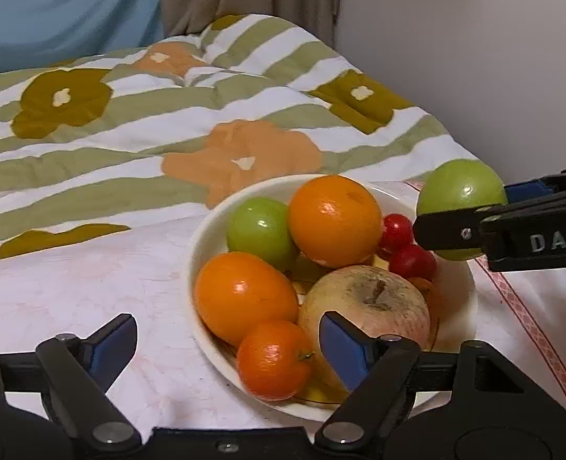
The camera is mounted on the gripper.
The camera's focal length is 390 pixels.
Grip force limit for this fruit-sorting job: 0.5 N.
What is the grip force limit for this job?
The grip force limit is 0.5 N.

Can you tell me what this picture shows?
A bowl of mixed round produce in orange, green, red and pale tones sits near striped floral fabric, with black gripper parts in view and a green fruit at the tip of one at the right.

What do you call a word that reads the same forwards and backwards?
A palindrome

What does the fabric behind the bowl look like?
It has green and white stripes with large flowers in orange and mustard tones.

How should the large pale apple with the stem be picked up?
Grip it gently around its sides so the skin doesn't bruise.

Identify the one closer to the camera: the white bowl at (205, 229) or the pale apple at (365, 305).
The pale apple.

